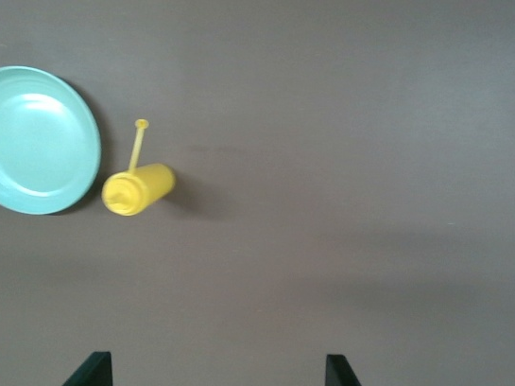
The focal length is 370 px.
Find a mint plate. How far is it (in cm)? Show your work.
Position in the image: (26, 139)
Opposite edges: (26, 67), (26, 213)
Span in the image = 213 - 67 = 146 px
Physical span ≈ 19.8 cm
Distance from the camera = focal length * physical span / span in the image = 370 * 19.8 / 146 = 50.2 cm
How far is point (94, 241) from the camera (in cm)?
55.4
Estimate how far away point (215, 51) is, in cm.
48.4
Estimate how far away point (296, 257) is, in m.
0.55
